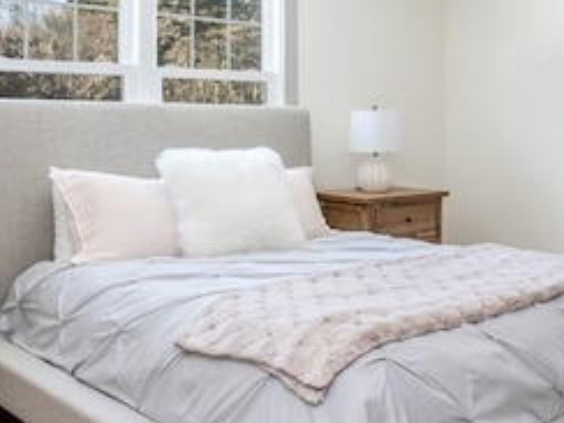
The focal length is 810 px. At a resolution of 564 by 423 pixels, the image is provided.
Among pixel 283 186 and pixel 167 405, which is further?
pixel 283 186

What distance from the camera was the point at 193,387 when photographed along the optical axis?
2296mm

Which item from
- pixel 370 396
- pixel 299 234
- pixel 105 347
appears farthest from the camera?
pixel 299 234

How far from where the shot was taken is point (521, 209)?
16.4 feet

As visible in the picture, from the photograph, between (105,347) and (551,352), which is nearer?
(551,352)

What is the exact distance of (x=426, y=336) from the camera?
2.13 metres

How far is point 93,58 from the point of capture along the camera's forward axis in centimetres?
402

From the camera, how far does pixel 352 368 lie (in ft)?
6.43

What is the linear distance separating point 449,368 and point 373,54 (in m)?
3.26

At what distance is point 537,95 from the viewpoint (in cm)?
482

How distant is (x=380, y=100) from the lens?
5060 millimetres

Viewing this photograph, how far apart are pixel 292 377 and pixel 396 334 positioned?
29cm

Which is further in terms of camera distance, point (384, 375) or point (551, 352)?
point (551, 352)

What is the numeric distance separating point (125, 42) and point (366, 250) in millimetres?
1643

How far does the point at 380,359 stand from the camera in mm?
1979

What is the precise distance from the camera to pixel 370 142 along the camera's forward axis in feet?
15.1

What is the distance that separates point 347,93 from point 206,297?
2.54 metres

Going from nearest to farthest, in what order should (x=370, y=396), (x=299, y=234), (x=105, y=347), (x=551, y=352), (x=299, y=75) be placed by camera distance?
1. (x=370, y=396)
2. (x=551, y=352)
3. (x=105, y=347)
4. (x=299, y=234)
5. (x=299, y=75)

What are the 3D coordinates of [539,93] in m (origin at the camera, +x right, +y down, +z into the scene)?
(1.59, -0.72, 4.81)

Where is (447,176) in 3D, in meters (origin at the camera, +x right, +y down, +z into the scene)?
(1.14, -0.24, 5.48)

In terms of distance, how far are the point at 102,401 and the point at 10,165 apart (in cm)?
135

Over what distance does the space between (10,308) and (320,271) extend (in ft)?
4.16

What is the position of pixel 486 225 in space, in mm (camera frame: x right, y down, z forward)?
(1350, 95, 5246)
